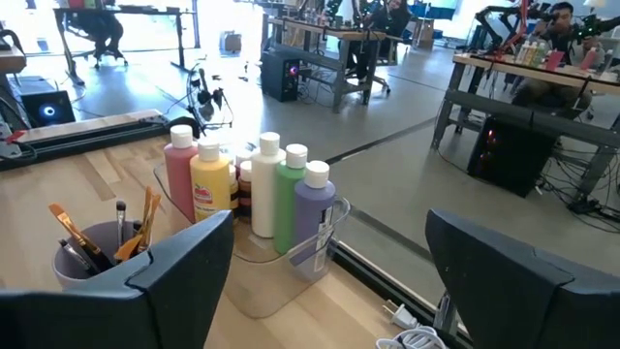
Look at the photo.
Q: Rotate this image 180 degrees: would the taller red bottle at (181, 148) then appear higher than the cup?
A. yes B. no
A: B
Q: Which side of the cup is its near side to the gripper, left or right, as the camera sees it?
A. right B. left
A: A
